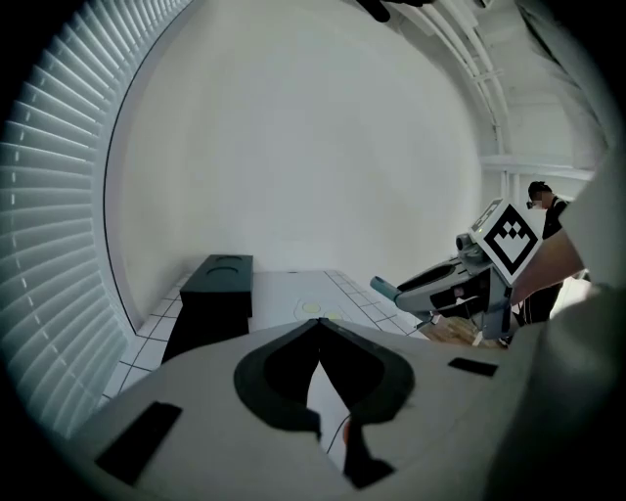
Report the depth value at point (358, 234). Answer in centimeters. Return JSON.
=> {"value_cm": 61.2}
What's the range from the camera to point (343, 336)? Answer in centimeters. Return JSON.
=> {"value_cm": 7.6}
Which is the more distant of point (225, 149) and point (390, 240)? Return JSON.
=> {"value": "point (390, 240)"}
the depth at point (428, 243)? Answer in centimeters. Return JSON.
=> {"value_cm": 79.9}
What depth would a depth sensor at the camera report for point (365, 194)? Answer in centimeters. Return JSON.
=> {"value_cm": 57.7}
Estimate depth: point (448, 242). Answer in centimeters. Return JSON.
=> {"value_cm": 90.1}
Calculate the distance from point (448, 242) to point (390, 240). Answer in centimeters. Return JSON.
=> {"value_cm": 68.9}
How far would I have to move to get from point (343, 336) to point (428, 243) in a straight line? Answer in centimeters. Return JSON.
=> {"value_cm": 101.9}
